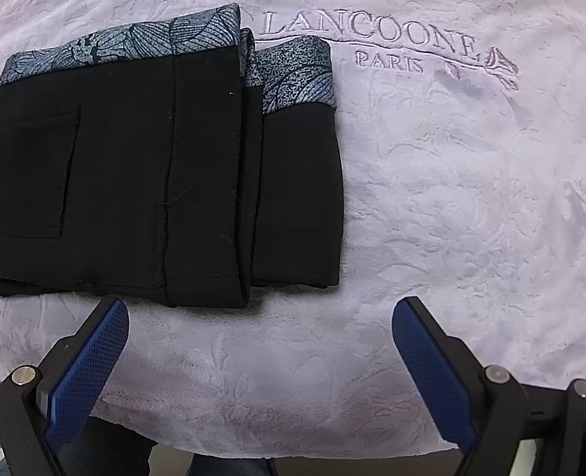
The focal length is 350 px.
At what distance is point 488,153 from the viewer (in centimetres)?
24.7

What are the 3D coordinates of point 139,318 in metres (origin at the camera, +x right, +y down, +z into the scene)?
(-0.112, 0.061, 0.241)

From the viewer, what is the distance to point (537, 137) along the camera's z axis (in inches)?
10.07

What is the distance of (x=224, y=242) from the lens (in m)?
0.209

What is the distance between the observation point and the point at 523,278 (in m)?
0.231

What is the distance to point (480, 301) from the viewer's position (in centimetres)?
22.9

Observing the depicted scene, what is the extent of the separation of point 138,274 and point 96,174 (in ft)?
0.249

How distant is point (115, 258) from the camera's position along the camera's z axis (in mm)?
213

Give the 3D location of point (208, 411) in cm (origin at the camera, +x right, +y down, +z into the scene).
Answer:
(-5.8, 12.7, 23.1)

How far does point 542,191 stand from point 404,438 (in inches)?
8.74

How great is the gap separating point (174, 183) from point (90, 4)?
0.867 ft

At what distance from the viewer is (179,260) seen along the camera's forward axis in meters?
0.207

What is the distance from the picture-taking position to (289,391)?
22.9cm

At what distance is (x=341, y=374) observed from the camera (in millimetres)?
228

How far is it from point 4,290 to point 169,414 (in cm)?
17.5

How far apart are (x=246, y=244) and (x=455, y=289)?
14.7 centimetres

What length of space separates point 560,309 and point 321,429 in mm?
213

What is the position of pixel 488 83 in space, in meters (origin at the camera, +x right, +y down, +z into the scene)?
(0.179, -0.132, 0.261)
